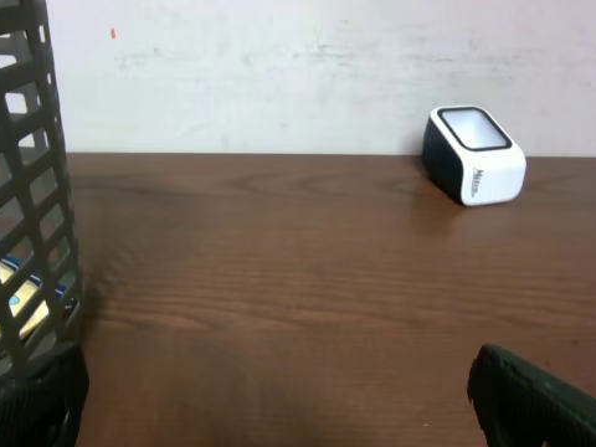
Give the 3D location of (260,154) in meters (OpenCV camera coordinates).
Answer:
(-0.057, -0.102, 0.598)

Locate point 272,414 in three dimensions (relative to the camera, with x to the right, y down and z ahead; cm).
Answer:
(-1.7, 12.2, 25.7)

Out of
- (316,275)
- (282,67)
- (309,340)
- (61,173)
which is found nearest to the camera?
(61,173)

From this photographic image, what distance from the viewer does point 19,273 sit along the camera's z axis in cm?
19.0

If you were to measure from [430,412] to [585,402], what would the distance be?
0.220 m

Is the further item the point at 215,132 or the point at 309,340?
the point at 215,132

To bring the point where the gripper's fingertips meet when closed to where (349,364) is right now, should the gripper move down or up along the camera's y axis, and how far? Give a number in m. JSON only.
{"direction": "down", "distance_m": 0.068}

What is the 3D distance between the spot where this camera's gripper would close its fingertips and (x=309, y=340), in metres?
0.221

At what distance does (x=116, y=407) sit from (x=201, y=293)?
11.4 cm

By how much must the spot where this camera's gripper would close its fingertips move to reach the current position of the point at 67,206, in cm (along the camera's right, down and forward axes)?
(-12.9, -4.4, 13.3)

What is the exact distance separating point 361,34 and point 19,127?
453mm

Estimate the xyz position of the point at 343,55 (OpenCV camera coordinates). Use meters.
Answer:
(0.059, -0.222, 0.534)

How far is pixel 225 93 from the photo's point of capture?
1.815ft

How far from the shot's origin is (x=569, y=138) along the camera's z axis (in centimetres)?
61.6

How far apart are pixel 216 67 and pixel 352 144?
0.221m

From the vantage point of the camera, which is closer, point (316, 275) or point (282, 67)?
point (316, 275)

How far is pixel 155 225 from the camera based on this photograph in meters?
0.429

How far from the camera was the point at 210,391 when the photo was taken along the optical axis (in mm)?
268

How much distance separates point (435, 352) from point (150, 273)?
249 mm

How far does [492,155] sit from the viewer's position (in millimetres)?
469

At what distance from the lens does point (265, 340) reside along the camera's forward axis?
0.305m

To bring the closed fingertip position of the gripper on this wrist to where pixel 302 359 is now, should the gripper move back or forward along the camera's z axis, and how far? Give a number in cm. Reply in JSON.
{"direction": "forward", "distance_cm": 19.8}

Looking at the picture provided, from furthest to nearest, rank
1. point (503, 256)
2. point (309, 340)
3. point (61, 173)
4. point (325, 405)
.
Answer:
point (503, 256)
point (309, 340)
point (325, 405)
point (61, 173)

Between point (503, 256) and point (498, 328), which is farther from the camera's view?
point (503, 256)

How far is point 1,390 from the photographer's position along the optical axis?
6.7cm

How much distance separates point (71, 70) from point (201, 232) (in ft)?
1.041

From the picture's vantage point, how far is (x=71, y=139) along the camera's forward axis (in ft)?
1.893
